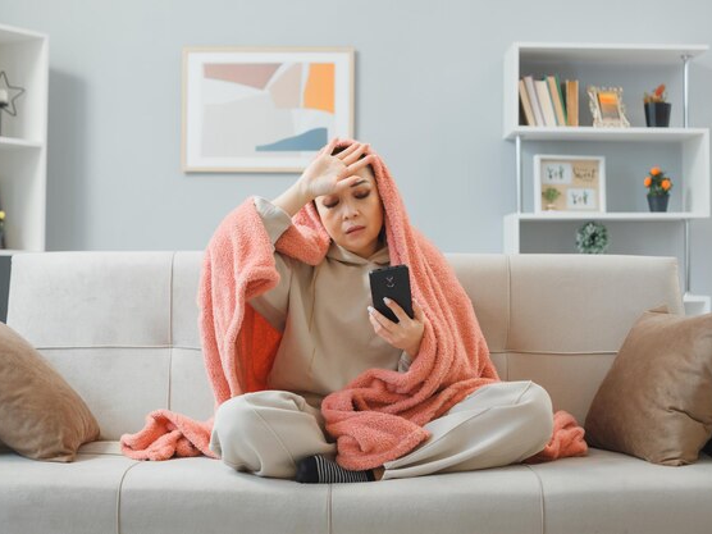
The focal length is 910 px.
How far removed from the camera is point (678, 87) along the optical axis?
3818 millimetres

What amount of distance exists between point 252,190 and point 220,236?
165cm

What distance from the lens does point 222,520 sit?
176 centimetres

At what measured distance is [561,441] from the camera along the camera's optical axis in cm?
204

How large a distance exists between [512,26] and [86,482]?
2.71 meters

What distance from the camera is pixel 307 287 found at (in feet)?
7.33

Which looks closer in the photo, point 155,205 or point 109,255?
point 109,255

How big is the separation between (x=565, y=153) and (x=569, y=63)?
0.37 meters

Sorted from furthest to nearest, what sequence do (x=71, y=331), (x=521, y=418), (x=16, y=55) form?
1. (x=16, y=55)
2. (x=71, y=331)
3. (x=521, y=418)

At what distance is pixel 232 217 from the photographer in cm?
215

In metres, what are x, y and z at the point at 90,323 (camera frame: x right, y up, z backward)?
(-0.69, -0.15, -2.36)

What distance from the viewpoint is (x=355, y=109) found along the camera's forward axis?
3.77 m

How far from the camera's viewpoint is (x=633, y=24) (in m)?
3.79

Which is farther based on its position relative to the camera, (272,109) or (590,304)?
(272,109)

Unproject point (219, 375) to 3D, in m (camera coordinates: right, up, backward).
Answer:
(-0.31, -0.25, -2.08)

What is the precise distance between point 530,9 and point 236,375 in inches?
94.4

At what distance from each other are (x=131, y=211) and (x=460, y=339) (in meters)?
2.07

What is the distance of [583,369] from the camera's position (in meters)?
2.34

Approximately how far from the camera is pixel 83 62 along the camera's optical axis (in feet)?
12.5

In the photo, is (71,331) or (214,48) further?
(214,48)

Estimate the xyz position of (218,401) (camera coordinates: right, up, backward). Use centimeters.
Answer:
(-32, -31, -208)

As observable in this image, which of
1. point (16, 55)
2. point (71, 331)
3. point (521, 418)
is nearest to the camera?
point (521, 418)

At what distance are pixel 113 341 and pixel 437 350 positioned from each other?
2.85 feet
